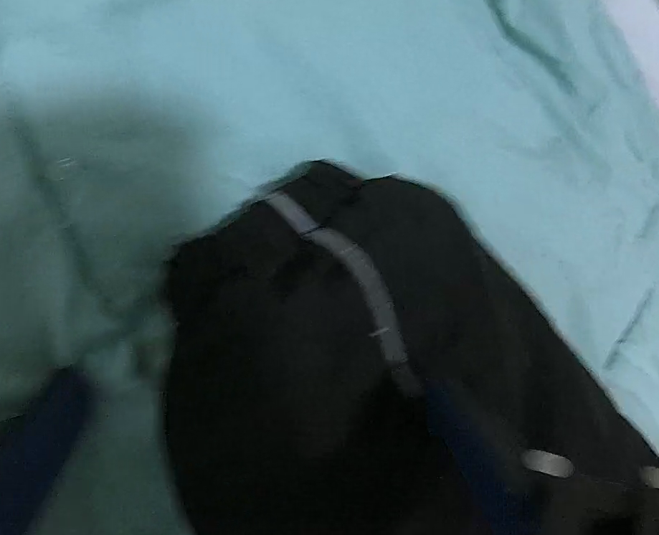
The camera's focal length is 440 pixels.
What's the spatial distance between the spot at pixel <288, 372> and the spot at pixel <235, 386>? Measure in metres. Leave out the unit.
0.013
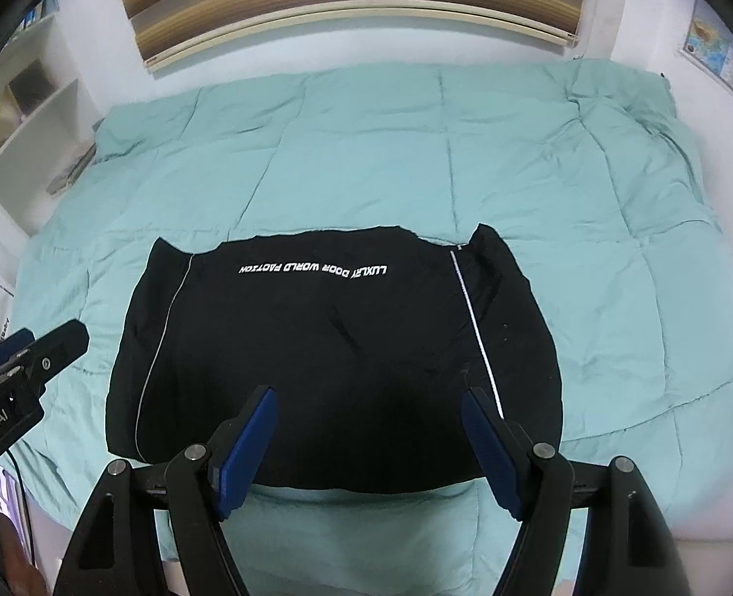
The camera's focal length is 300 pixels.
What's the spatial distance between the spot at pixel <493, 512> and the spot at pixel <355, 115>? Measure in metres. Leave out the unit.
0.787
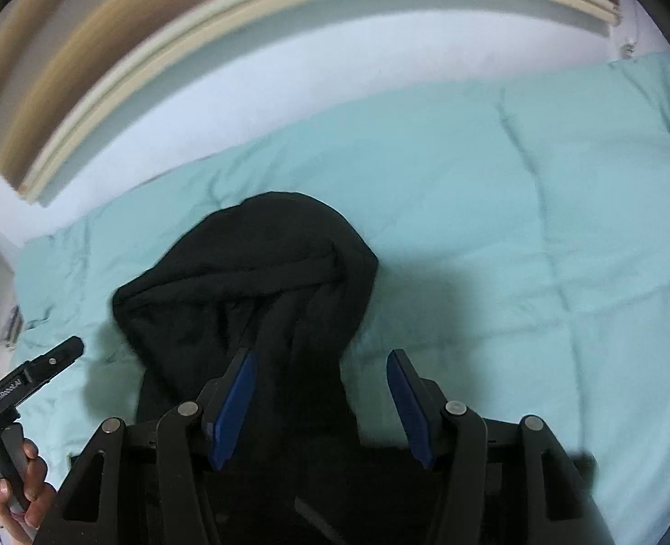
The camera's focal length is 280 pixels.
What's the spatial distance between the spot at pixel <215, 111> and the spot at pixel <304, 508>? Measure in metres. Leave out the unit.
0.552
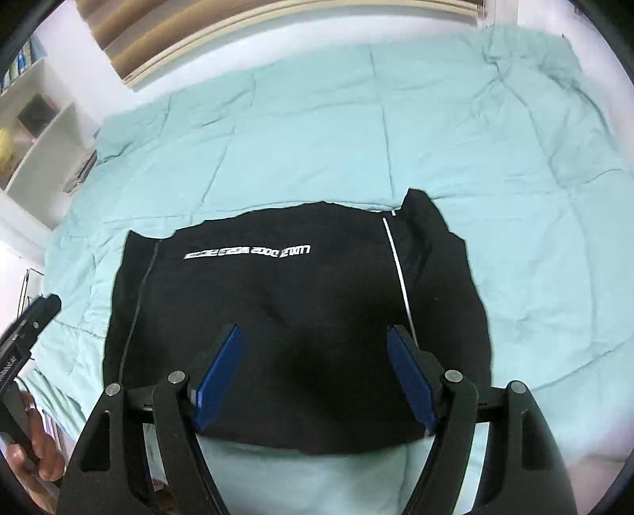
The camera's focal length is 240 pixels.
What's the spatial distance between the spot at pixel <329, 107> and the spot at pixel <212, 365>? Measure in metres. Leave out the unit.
0.583
